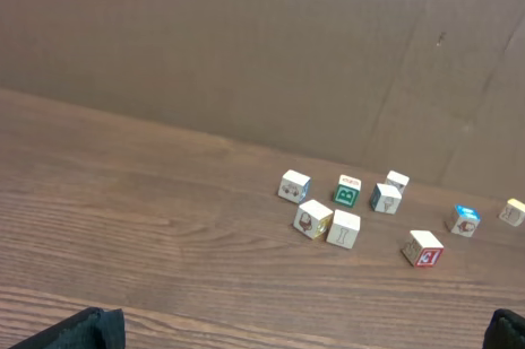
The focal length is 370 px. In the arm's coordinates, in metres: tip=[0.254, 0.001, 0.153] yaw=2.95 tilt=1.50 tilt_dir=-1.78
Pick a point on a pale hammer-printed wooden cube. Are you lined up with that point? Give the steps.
Pale hammer-printed wooden cube: pixel (346, 221)
Spot straight below the gripper: below the picture
Error right in the picture ≈ 0.101 m
Error up in the picture ≈ 0.278 m
Picture right, in the arm's axes = (cos(yaw), sin(yaw)) = (cos(2.95), sin(2.95)) = (-0.982, 0.190)
Picture up, in the arm's axes = (-sin(yaw), cos(yaw)) = (-0.190, -0.982)
Move = error right × picture right + error up × picture up = 0.101 × (-0.982, 0.190) + 0.278 × (-0.190, -0.982) = (-0.152, -0.254) m
New position = tip + move = (0.254, 0.001) + (-0.152, -0.254) = (0.102, -0.253) m
Distance to move = √((-0.152)² + (-0.254)²) = 0.296 m
Lined up (within 0.02 m)? 0.296 ≥ 0.02, so no
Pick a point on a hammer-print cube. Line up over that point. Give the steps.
Hammer-print cube: pixel (313, 216)
Spot straight below the gripper: below the picture
Error right in the picture ≈ 0.062 m
Error up in the picture ≈ 0.278 m
Picture right, in the arm's axes = (cos(yaw), sin(yaw)) = (cos(2.95), sin(2.95)) = (-0.982, 0.190)
Picture up, in the arm's axes = (-sin(yaw), cos(yaw)) = (-0.190, -0.982)
Move = error right × picture right + error up × picture up = 0.062 × (-0.982, 0.190) + 0.278 × (-0.190, -0.982) = (-0.114, -0.261) m
New position = tip + move = (0.254, 0.001) + (-0.114, -0.261) = (0.140, -0.260) m
Distance to move = √((-0.114)² + (-0.261)²) = 0.285 m
Lined up already (within 0.02 m)? 0.285 ≥ 0.02, so no
